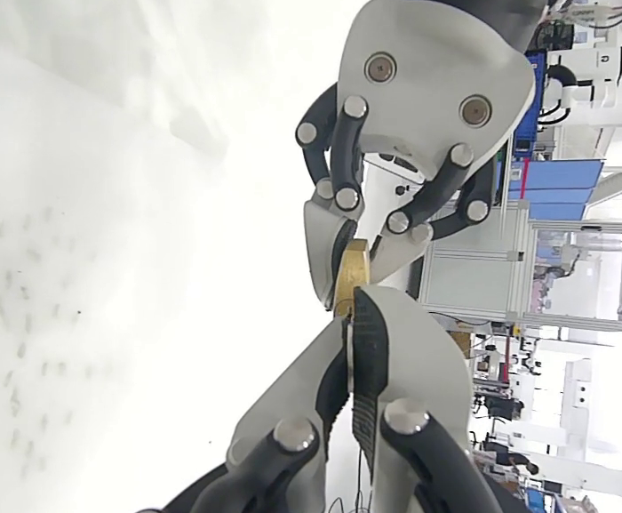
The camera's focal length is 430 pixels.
Query: Tell me how far into the scene pixel 26,130 sits, measured from the camera. (Unit: cm) Tell me briefly.
Result: Approximately 22.5 cm.
Query: Would you say pixel 379,463 or pixel 173,420 is farther from the camera? Tell me briefly.
Result: Pixel 173,420 is farther.
Query: Compute the depth of pixel 498,316 in camera coordinates. (Unit: cm) Tell me briefly.
Result: It's roughly 308.6 cm from the lens.
Query: Please report the distance between the lens and pixel 124,308. (Unit: cm) Tell me briefly.
Result: About 27.4 cm.
Query: How far back is pixel 239,342 relative to pixel 369,362, as seen by the camera? (Unit: cm) Tell me briefly.
Result: Roughly 27.6 cm farther from the camera.
